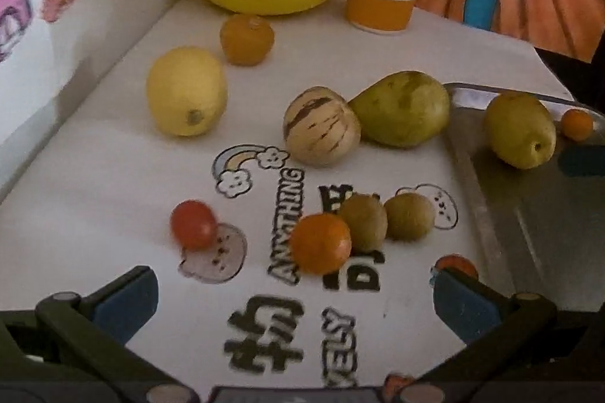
Query: Which way should the camera pan to bring the metal tray at (582, 241) to the centre of the view, right or left?
Result: right
Query: In a left-right mirrored copy of this photo, which side shows the metal tray at (582, 241), left or right?
Result: left
